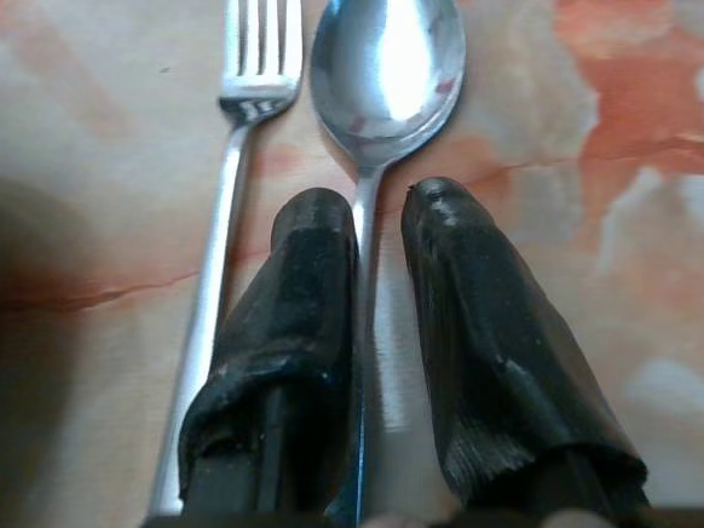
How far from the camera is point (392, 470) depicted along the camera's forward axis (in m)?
0.091

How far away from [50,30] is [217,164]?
0.088m

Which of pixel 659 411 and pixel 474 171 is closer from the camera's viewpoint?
pixel 659 411

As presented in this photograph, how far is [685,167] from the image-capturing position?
0.126 metres

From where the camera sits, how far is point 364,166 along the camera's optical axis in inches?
5.01

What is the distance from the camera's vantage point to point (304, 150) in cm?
12.9

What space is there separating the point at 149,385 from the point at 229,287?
2.8cm

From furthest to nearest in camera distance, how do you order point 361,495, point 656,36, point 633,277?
point 656,36, point 633,277, point 361,495

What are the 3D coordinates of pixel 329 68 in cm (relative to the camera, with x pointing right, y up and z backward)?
(-0.6, 5.6, -13.6)

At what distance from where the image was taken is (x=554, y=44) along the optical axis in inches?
5.87

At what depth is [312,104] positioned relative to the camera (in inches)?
5.20

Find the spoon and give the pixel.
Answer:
(386, 58)

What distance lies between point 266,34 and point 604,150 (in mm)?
104

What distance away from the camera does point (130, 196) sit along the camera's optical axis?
13.2 cm

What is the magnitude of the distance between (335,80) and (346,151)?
0.023 meters

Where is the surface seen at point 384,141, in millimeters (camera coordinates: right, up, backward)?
(9, 34, -131)

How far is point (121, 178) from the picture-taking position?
0.135 m

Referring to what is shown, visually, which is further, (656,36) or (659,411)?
(656,36)
